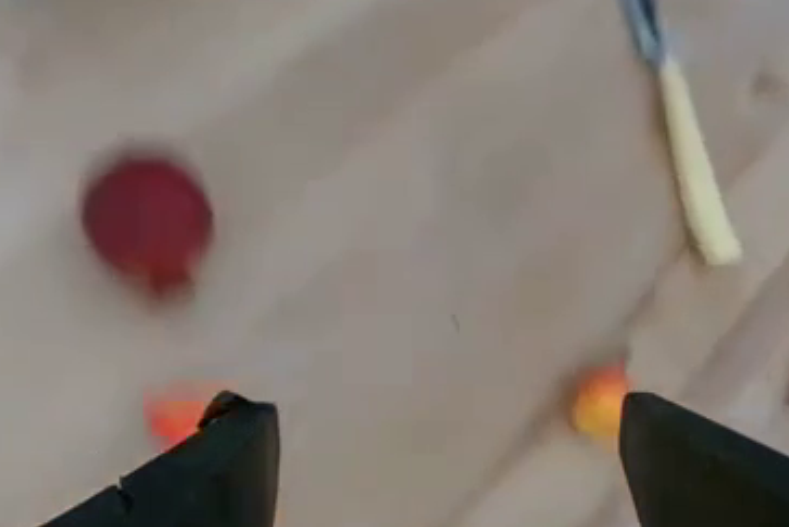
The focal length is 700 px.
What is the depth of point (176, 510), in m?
0.069
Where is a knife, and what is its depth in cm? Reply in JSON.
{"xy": [703, 200], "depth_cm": 34.7}
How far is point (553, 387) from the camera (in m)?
0.310
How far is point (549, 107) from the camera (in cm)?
34.3
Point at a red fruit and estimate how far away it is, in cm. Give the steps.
Location: (148, 213)
Opposite edges: (104, 171), (194, 268)
Apparent size = √((194 − 104)² + (268 − 171)²) = 132 px
True size ≈ 4.2 cm
Distance from the camera = focal length × true size / apparent size = 700 × 4.2 / 132 = 22.3 cm
